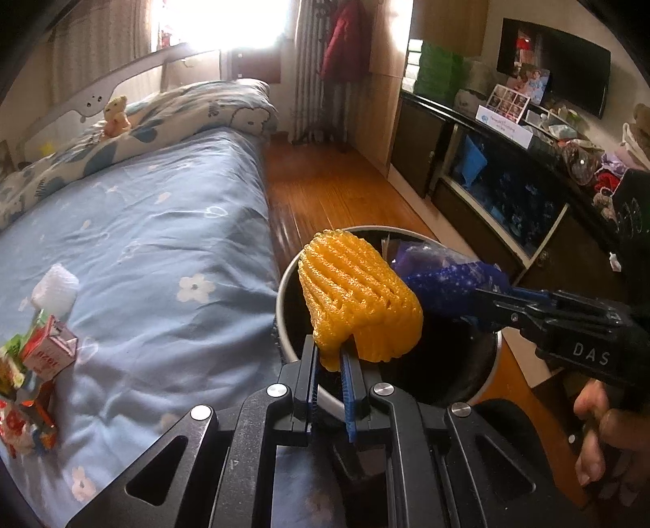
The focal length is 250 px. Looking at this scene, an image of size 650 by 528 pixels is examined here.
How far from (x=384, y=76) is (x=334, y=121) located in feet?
2.550

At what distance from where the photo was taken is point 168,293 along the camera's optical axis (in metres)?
0.229

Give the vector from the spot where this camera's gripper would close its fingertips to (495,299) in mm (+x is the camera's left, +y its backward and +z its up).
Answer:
(-106, -4, 21)

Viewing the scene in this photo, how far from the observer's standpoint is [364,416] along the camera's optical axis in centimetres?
7.1

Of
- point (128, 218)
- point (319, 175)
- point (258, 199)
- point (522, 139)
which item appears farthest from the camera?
point (319, 175)

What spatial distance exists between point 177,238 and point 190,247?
0.032 metres

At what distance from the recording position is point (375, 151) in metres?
1.643

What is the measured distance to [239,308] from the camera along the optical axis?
267 millimetres

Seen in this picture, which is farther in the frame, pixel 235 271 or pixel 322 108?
pixel 322 108

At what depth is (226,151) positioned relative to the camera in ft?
1.693

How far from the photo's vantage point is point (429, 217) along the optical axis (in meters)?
1.236

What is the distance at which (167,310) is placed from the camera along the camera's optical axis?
0.216 m

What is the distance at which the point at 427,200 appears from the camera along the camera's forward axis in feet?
3.995

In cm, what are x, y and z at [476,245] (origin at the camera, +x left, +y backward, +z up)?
(-63.1, -93.9, 14.2)

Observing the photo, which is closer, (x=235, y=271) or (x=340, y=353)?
(x=340, y=353)

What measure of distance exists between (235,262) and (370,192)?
4.340 feet

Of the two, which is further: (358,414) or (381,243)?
(381,243)

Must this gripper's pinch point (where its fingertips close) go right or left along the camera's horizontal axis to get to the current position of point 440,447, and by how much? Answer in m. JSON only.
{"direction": "right", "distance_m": 0.035}

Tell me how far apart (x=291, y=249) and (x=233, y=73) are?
1.055 m

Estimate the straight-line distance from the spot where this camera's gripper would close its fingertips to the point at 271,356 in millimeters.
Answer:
156

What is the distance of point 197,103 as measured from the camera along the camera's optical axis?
66.1 centimetres

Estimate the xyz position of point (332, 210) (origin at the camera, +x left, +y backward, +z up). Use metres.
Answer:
(-0.018, -1.309, 0.358)

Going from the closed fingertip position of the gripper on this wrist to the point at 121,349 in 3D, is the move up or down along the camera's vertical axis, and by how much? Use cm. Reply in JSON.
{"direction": "down", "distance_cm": 3.4}

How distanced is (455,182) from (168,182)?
113.0cm

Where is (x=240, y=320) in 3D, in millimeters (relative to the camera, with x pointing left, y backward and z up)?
(95, -258, -46)

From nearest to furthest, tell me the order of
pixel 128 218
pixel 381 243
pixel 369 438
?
pixel 369 438 → pixel 381 243 → pixel 128 218

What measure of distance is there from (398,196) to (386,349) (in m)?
1.515
